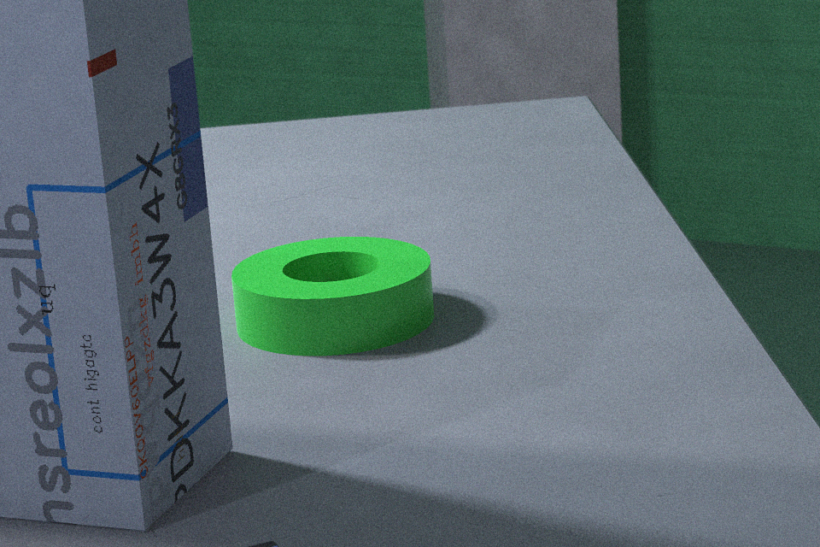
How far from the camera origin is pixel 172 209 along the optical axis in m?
0.55

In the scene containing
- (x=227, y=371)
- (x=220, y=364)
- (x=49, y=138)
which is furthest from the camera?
(x=227, y=371)

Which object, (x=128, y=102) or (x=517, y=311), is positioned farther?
(x=517, y=311)

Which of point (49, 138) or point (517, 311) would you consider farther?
point (517, 311)

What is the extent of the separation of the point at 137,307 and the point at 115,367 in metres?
0.02

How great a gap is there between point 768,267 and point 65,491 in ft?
8.82

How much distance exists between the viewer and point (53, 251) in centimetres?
52.3

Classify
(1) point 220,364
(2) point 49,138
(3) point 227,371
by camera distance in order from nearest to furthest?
1. (2) point 49,138
2. (1) point 220,364
3. (3) point 227,371

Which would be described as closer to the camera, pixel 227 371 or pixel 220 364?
pixel 220 364

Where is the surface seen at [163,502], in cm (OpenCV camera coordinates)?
(-6.5, 6.0, 54.9)

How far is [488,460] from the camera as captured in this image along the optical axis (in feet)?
1.87

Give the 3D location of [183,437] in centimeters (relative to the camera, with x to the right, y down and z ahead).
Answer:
(-6.1, 4.4, 55.9)

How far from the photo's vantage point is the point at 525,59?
305.8cm

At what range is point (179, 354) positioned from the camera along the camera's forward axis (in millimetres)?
555

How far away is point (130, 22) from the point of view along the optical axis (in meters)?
0.52

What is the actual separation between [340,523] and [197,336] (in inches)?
2.64

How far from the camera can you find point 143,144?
1.738 ft

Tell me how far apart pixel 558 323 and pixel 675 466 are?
0.12m

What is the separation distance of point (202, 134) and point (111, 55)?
43.5cm

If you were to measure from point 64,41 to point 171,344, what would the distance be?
90 mm

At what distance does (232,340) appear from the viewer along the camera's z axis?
0.68 metres

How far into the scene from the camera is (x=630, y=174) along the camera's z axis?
2.737 feet

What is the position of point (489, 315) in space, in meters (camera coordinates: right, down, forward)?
(0.026, 0.014, 0.684)
